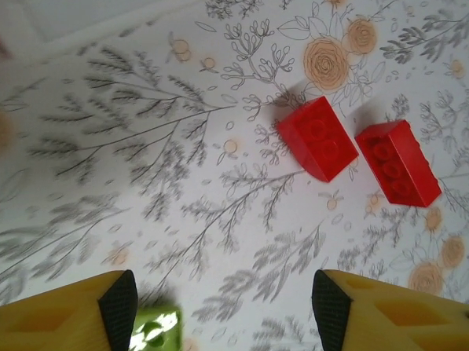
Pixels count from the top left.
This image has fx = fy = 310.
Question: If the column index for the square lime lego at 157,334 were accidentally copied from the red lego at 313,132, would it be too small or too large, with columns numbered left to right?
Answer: Too large

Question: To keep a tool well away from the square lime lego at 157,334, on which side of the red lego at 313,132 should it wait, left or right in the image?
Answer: Right

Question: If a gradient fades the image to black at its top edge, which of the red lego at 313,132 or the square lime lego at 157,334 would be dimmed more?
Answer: The red lego

